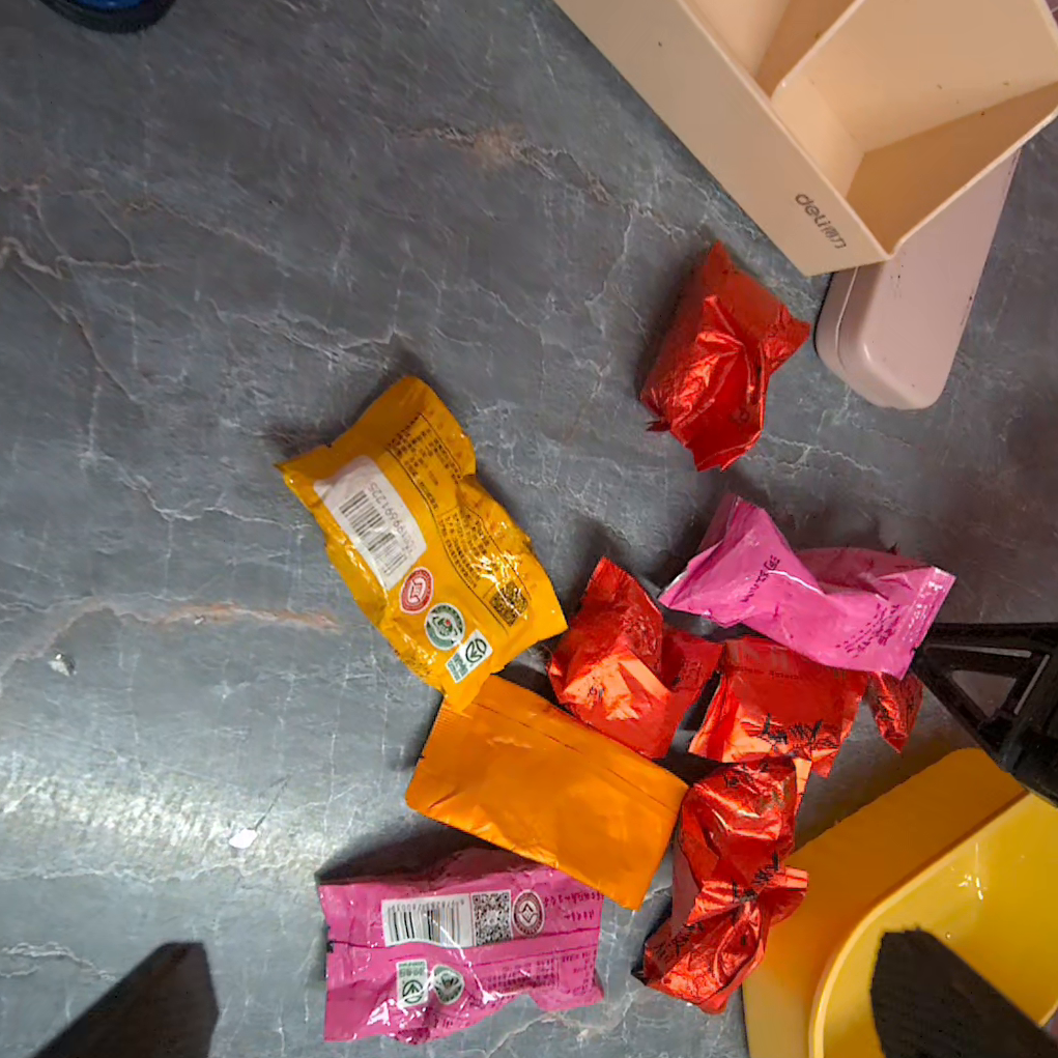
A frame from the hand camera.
the yellow barcode packet at pixel column 431, row 556 aperture needed - 57 millimetres
the pink printed packet at pixel column 452, row 940 length - 108 millimetres
the yellow barcode packet at pixel column 431, row 556 end-to-end length - 95 millimetres
the pink printed packet at pixel column 452, row 940 camera depth - 251 millimetres
